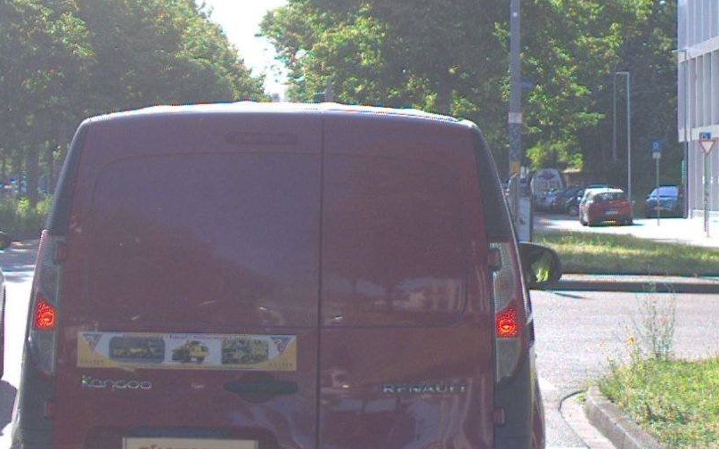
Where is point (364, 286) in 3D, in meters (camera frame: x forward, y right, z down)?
(9.51, 0.02, 0.19)

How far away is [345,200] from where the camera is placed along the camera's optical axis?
9571 mm

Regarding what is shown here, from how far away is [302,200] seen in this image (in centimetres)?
954

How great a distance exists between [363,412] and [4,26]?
2324 inches

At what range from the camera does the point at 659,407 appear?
18.2 m

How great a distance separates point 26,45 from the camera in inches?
2667

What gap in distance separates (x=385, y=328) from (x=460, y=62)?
5654 centimetres

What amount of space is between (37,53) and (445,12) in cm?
1049

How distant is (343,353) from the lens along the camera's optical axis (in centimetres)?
951

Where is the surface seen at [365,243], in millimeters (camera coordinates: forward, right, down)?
(9518, 19, 59)

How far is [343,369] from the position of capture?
31.3 feet

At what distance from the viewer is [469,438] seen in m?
9.55

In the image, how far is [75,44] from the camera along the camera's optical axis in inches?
2895

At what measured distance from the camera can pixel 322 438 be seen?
950cm

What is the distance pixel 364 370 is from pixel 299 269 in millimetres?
370

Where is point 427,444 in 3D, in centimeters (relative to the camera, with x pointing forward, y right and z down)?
(953, 21, 68)

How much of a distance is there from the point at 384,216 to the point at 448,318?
376mm

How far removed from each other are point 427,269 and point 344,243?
0.27 metres
